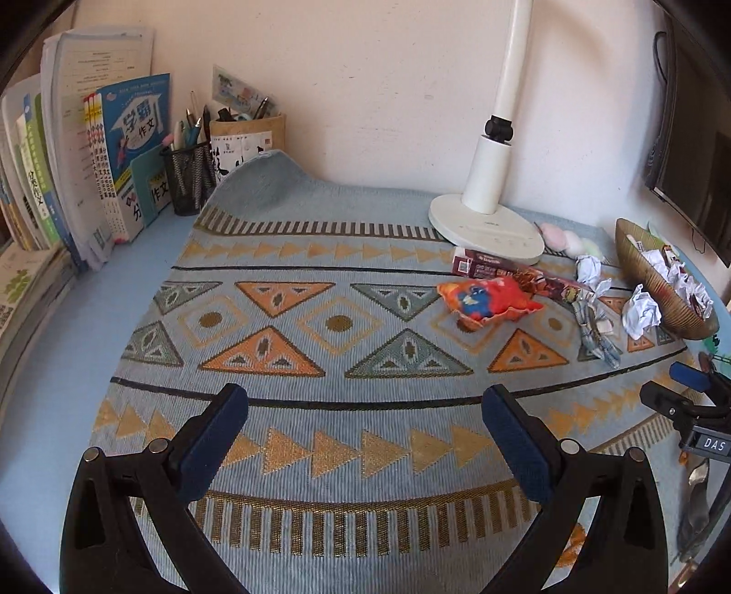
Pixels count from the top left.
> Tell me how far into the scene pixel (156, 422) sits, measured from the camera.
5.1 in
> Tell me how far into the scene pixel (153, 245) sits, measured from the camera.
10.5 in
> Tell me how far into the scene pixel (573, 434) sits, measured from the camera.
5.6 in
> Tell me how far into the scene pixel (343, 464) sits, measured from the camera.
5.2 in
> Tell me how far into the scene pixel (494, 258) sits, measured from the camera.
10.0 in
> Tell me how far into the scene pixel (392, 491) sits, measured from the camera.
4.8 in
